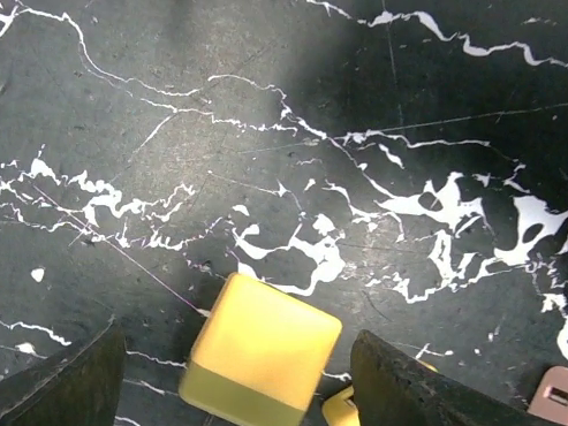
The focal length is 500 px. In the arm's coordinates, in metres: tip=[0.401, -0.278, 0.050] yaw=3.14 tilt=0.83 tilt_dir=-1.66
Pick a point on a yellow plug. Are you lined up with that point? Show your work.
Yellow plug: at (266, 340)
Going straight down, the gripper lands at: (232, 336)
Offset right in the image ~ 0.011 m
Offset up in the image ~ -0.002 m
Image right, in the arm's axes = (cos(yaw), sin(yaw)) = (cos(3.14), sin(3.14)) = (-1.000, 0.002)
Image up, in the arm's axes = (-sin(yaw), cos(yaw)) = (-0.002, -1.000)
Move = offset right * image right + offset up * image up = 0.011 * (-1.000, 0.002) + (-0.002) * (-0.002, -1.000) = (-0.011, 0.002) m
Target = tip + move = (0.401, -0.278) + (-0.011, 0.002) = (0.390, -0.276) m
Length of the move = sqrt((-0.011)**2 + 0.002**2) = 0.011 m
Lined up (within 0.02 m)? 0.011 < 0.02, so yes
